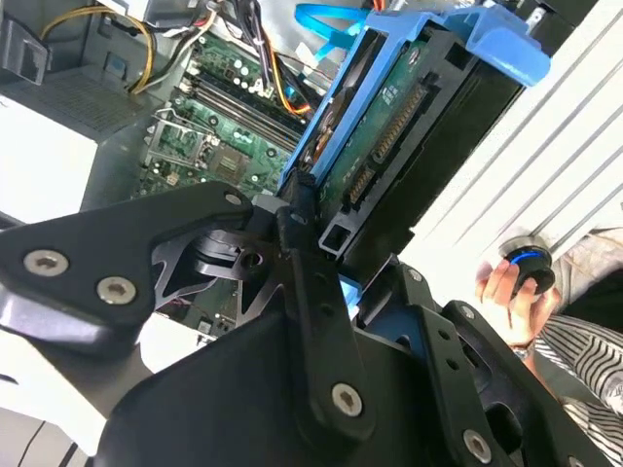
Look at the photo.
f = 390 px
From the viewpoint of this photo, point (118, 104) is 38.5cm away.
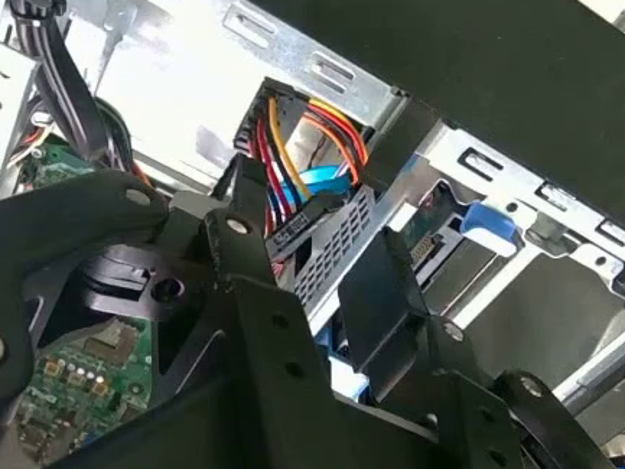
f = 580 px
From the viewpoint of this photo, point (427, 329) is 11.8cm away.
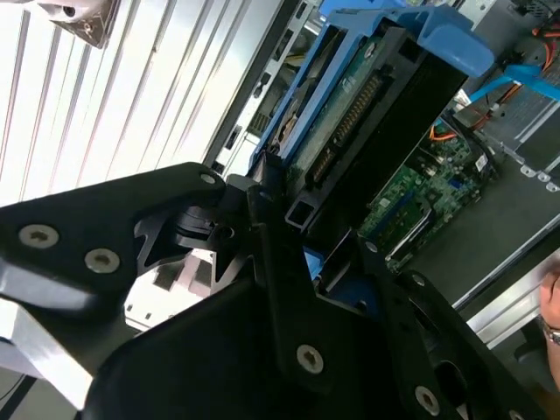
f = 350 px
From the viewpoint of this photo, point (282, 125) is 18.6cm away.
